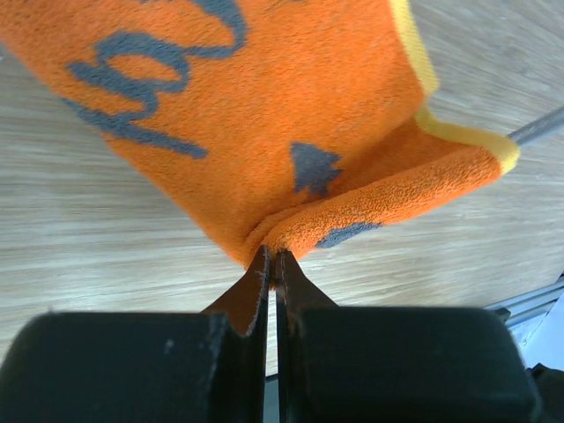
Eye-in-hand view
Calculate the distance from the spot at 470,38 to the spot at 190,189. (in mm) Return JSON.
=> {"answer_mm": 175}
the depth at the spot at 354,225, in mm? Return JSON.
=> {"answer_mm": 152}
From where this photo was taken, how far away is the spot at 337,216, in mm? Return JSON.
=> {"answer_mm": 148}
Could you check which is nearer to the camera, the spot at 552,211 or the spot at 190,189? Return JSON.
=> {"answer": "spot at 190,189"}
